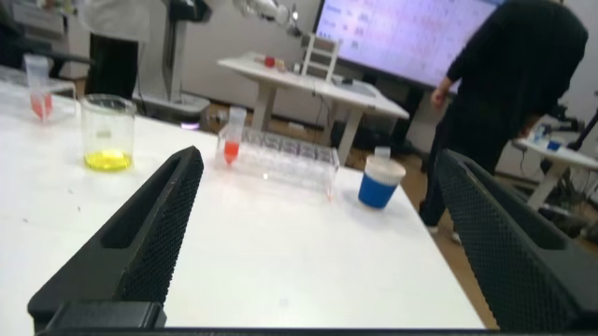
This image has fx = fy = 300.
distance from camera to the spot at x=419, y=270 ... 48 cm
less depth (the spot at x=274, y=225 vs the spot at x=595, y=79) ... The spot at x=274, y=225
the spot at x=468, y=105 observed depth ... 147 cm
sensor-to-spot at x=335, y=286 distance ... 40 cm
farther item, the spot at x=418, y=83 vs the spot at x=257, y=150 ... The spot at x=418, y=83
